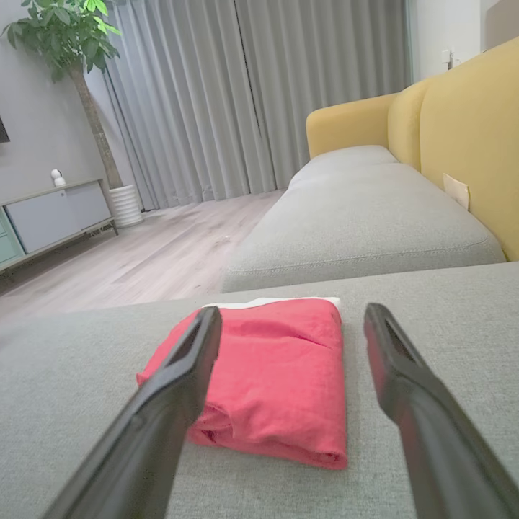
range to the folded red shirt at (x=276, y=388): 23.2 cm
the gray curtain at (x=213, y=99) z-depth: 363.4 cm
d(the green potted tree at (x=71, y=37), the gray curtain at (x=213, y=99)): 129.6 cm
